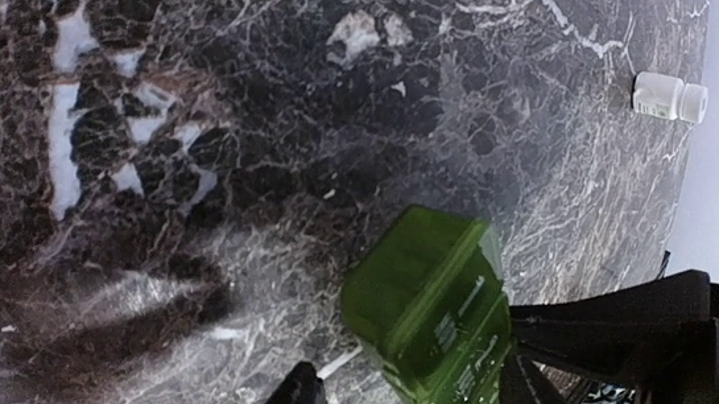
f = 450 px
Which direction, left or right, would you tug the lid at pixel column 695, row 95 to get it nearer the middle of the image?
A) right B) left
B
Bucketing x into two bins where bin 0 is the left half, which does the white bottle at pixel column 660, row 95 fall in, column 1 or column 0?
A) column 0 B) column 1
B
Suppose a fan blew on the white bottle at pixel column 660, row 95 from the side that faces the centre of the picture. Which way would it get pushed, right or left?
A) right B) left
A
